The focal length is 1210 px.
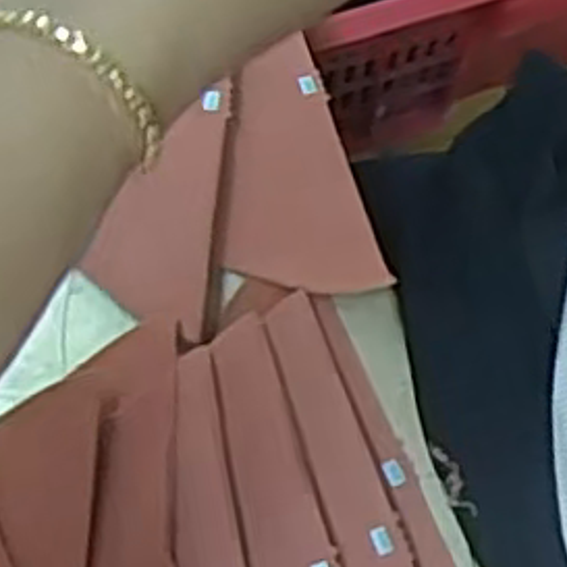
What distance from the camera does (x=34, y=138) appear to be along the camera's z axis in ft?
0.766

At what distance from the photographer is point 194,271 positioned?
43.1 cm

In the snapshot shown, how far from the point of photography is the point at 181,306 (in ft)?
1.396

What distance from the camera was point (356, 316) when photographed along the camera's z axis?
45.1 cm

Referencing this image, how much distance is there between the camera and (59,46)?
243 millimetres

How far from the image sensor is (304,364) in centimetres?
42.8

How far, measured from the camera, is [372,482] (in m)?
0.410

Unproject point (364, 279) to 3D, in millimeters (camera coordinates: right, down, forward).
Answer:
(29, -2, 438)

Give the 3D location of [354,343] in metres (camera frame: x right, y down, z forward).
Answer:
(0.026, 0.021, 0.443)

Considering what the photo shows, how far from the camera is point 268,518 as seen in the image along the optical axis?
0.393 metres

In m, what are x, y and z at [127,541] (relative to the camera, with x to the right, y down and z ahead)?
(-0.048, 0.079, 0.387)

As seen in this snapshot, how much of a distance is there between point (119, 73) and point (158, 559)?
0.187 meters

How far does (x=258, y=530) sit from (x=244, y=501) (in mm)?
10

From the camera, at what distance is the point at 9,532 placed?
386 mm
